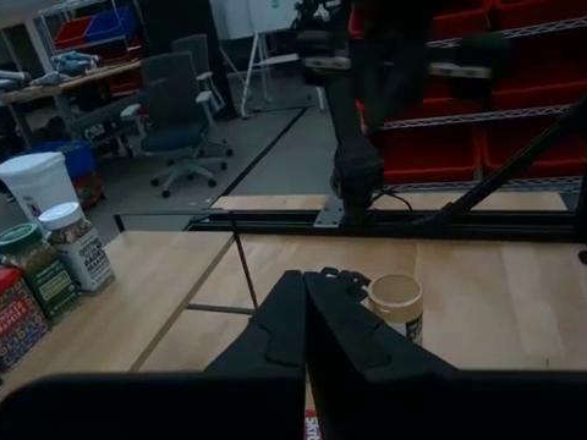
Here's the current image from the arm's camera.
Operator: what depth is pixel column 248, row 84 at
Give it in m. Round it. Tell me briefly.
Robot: Roughly 5.5 meters.
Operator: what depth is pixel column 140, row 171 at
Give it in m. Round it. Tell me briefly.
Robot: Roughly 3.9 meters.
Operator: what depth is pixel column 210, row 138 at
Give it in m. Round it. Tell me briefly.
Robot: Roughly 3.9 meters.
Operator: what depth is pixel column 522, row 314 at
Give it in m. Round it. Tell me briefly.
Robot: Roughly 0.5 meters.
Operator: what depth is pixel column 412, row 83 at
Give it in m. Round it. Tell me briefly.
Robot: Roughly 0.4 meters.
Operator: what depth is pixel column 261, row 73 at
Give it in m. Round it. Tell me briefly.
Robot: Roughly 5.6 meters.
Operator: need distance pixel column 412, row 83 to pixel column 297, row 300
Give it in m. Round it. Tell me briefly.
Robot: Close to 0.3 meters.
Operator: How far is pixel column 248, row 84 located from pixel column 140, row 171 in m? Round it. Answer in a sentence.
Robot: They're about 2.3 meters apart.
